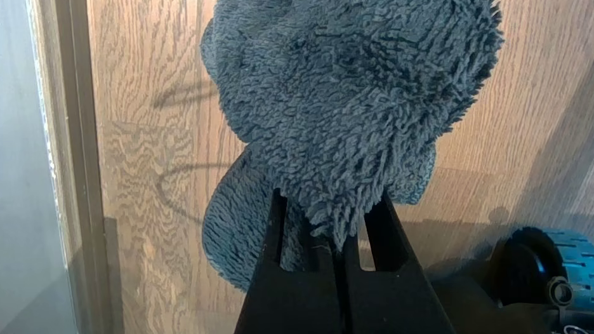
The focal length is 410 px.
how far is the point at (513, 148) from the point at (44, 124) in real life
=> 54.5 centimetres
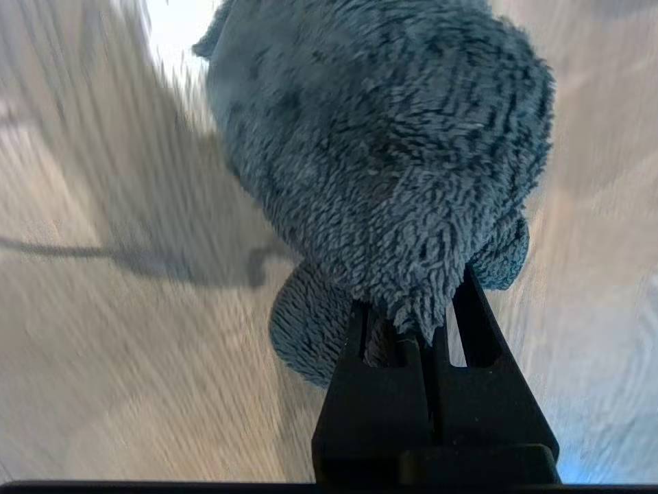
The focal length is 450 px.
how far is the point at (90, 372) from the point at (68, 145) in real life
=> 15.2 centimetres
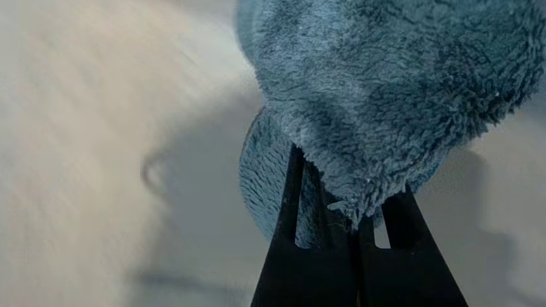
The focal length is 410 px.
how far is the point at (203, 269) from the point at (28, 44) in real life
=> 19.5 centimetres
